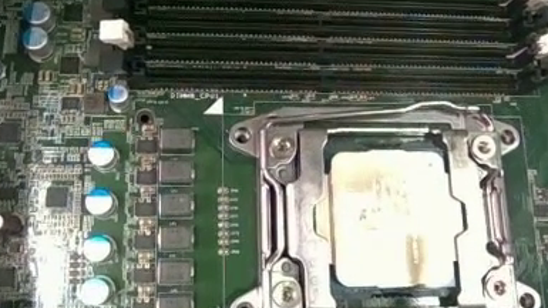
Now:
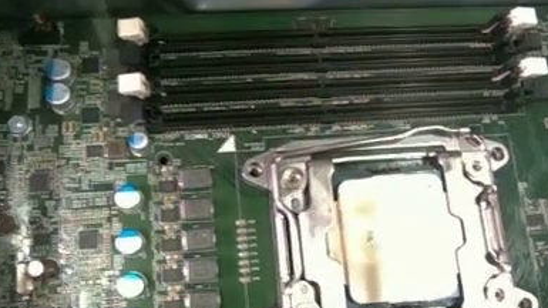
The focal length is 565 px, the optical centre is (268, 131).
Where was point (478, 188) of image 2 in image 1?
[484, 172]
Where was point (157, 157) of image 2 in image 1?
[138, 115]
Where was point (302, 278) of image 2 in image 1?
[285, 255]
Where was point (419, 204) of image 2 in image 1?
[418, 184]
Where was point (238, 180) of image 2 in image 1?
[223, 145]
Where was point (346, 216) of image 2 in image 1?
[337, 190]
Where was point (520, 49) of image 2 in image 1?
[539, 24]
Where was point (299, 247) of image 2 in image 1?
[284, 221]
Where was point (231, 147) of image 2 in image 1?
[218, 109]
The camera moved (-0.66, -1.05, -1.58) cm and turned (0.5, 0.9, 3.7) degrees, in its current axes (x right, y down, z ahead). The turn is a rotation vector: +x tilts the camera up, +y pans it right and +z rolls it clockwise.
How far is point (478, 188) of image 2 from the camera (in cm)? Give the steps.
Same point in image 1: (484, 172)
Lens distortion: small
Corrected for the turn = (484, 172) rotated by (-0.5, -0.9, -3.7) degrees = (476, 163)
Shift in y = 163 - 188 = -25 px
Pixels from centre = 163 - 131 = 32 px
Depth = (focal length * move down - pixels from centre * move ahead) / shift = (565 * (-1.05) - 32 * (-1.58)) / (-25) = (-593.25 - (-50.56)) / (-25) = -542.69 / (-25) = 21.7 cm
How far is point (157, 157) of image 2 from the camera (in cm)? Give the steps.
Same point in image 1: (138, 115)
Lens distortion: small
Corrected for the turn = (138, 115) rotated by (-0.5, -0.9, -3.7) degrees = (128, 129)
Shift in x = 128 - 157 = -29 px
Pixels from centre = 128 - 268 = -140 px
Depth = (focal length * move right - pixels from centre * move ahead) / shift = (565 * (-0.66) - (-140) * (-1.58)) / (-29) = (-372.9 - 221.2) / (-29) = -594.1 / (-29) = 20.5 cm
